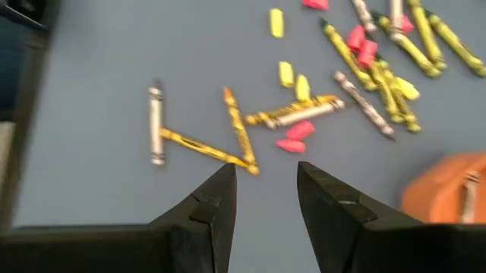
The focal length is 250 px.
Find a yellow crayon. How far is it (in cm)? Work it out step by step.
Location: (190, 143)
Edge pixels: (159, 130), (258, 171)
Size in the image = √((258 - 159)² + (171 - 130)²) = 107 px
Actual size ≈ 10.8 cm
Depth = focal length · actual size / size in the image = 250 · 10.8 / 107 = 25.2 cm
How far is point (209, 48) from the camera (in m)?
0.257
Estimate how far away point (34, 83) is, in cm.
26.1
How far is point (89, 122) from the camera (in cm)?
25.8
